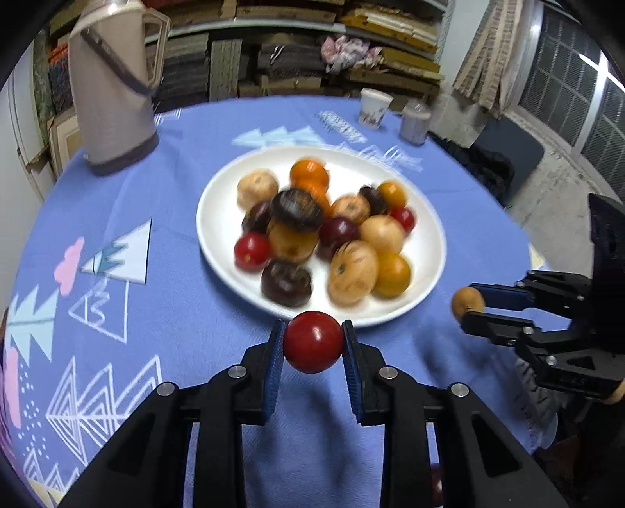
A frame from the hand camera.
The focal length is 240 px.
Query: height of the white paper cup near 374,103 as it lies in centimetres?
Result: 8.1
